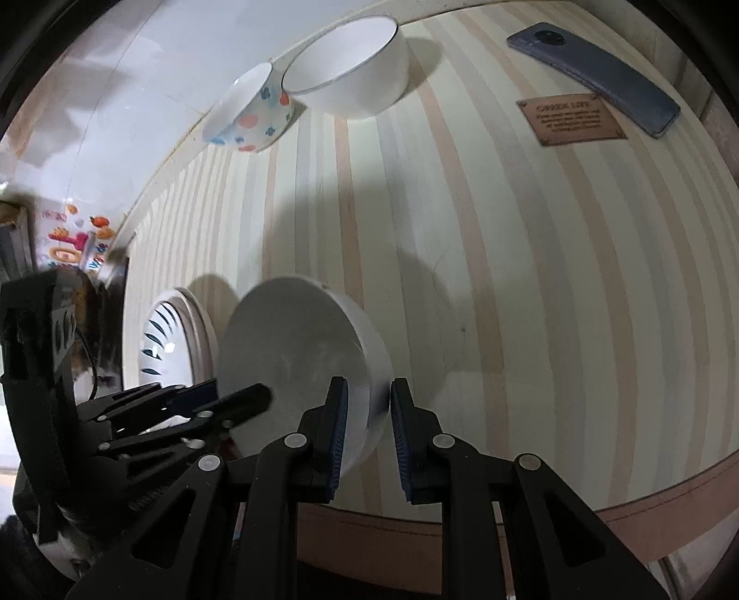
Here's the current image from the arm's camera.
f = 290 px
When the point at column 536, row 326 and the point at column 497, row 479 are compared by distance to the camera, the closer is the point at column 497, row 479.
The segment joining the point at column 326, row 528 and the point at column 450, row 166 has a length of 28.6 centimetres.
The point at column 500, row 162 is at a depth of 15.1 centimetres.
The distance between the lens and the point at column 450, row 166 is 16.8 centimetres.
